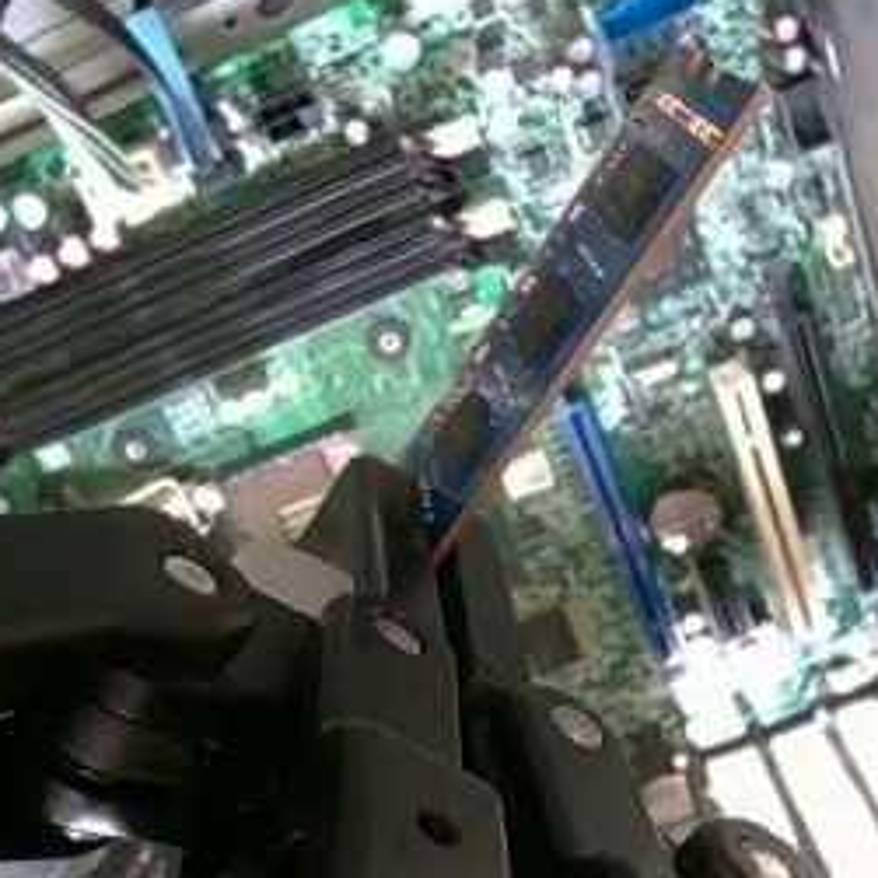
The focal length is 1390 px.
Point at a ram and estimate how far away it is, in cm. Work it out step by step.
Location: (582, 285)
Endpoints: (426, 491), (723, 75)
Size in pixels = √((723 - 426)² + (491 - 75)²) = 511 px
Physical size ≈ 5.2 cm
Distance = focal length · physical size / size in pixels = 1390 · 5.2 / 511 = 14.1 cm
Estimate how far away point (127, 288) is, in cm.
34.7
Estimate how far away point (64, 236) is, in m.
0.337
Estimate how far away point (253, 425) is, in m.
0.373
